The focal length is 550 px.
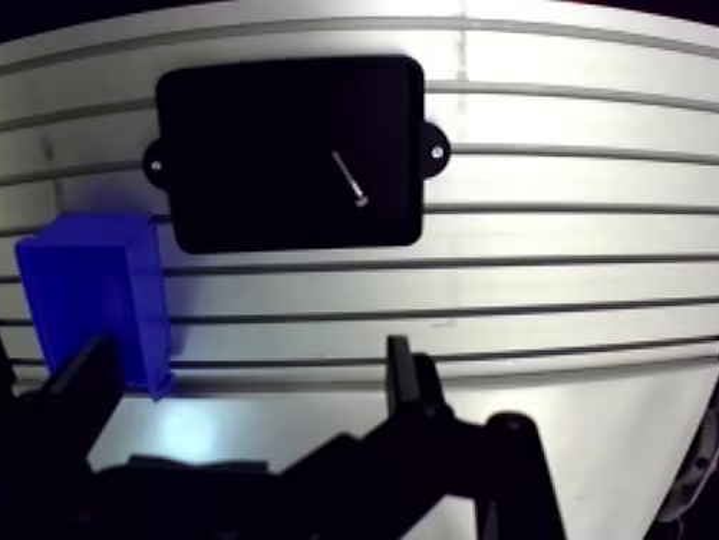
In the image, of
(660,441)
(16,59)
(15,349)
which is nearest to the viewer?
(16,59)

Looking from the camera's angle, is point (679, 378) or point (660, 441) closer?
point (679, 378)

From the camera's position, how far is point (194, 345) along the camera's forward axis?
501mm

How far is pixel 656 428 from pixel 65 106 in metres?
0.690

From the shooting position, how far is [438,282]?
478 millimetres

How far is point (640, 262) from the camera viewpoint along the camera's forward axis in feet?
1.561

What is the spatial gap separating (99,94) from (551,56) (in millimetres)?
360

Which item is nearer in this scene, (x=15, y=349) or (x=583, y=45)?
(x=583, y=45)

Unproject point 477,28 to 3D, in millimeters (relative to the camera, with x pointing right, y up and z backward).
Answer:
(90, 186, -386)

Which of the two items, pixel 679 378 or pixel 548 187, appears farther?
pixel 679 378

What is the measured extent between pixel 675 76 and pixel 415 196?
0.254 metres

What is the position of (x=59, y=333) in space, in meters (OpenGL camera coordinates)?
(-0.264, -0.055, -0.431)

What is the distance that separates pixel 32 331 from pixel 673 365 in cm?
68.3

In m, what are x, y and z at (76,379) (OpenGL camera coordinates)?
(-0.079, -0.030, -0.137)

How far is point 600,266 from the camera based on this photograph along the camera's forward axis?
47.5cm

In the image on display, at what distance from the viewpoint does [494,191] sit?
0.441 m

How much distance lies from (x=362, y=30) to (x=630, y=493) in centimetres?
62.0

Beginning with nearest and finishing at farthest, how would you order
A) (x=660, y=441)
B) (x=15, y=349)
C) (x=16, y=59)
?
(x=16, y=59) < (x=15, y=349) < (x=660, y=441)

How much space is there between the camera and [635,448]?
568 mm

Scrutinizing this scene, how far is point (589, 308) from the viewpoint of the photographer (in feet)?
1.635

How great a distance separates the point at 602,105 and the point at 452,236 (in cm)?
17.0

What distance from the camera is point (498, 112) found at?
411 millimetres

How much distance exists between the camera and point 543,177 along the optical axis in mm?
437
